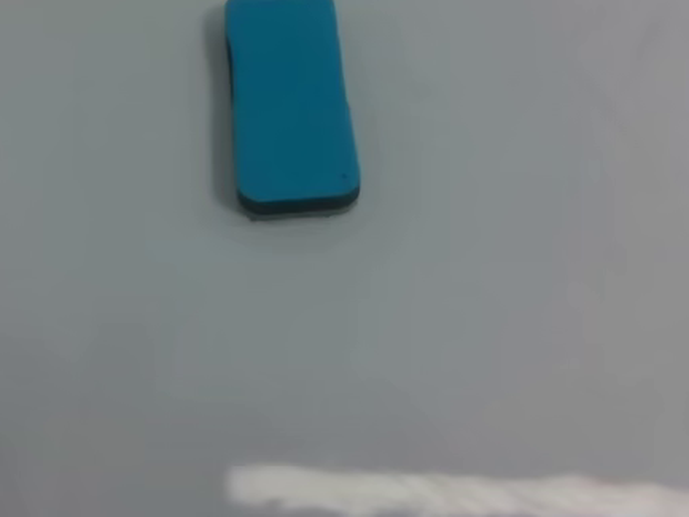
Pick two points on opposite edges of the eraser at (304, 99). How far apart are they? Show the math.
Real size: about 4.3 cm
Edges: (232, 105), (346, 96)
Size in the image = sqrt((346 - 232)^2 + (105 - 96)^2) = 114 px
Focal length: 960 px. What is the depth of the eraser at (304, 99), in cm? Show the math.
Distance from the camera = focal length * real size / size in the image = 960 * 4.3 / 114 = 36.2 cm
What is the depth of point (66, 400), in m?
0.315
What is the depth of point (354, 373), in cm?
31.7
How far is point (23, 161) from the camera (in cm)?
35.9
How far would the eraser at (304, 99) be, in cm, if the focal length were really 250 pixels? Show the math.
Distance from the camera = focal length * real size / size in the image = 250 * 4.3 / 114 = 9.4 cm
